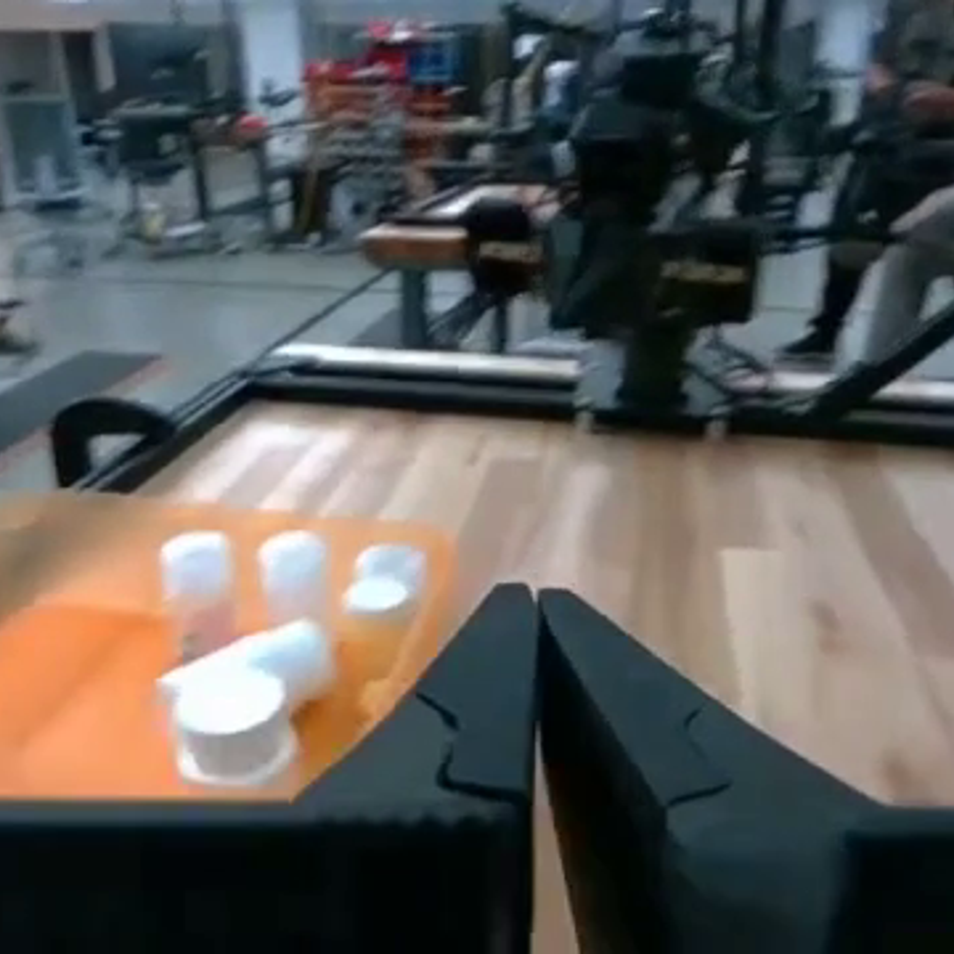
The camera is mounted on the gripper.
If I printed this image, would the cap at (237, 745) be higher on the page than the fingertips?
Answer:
no
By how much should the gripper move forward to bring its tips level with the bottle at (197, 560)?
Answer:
around 27.8 centimeters
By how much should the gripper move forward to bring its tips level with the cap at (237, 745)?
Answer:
around 14.4 centimeters
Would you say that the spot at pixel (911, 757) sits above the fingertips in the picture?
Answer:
no
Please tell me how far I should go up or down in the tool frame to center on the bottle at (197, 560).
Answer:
down 12.0 centimeters
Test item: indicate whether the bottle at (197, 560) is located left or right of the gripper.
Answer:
left
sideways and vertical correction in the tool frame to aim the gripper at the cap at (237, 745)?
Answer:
left 8.7 centimeters, then down 12.6 centimeters
